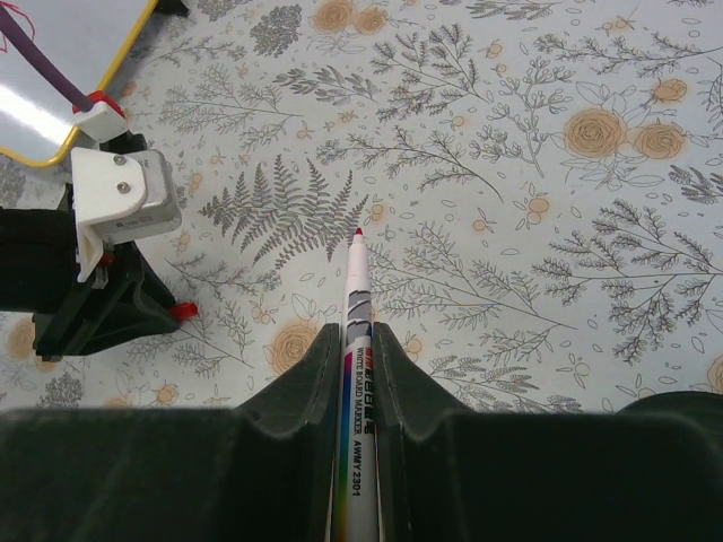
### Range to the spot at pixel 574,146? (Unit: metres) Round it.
0.31 metres

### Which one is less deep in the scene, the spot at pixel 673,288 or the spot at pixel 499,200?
the spot at pixel 673,288

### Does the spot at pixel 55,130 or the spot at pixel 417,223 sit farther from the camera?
the spot at pixel 55,130

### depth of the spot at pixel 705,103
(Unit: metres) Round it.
0.29 metres

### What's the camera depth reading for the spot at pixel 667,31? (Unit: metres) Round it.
0.31 metres

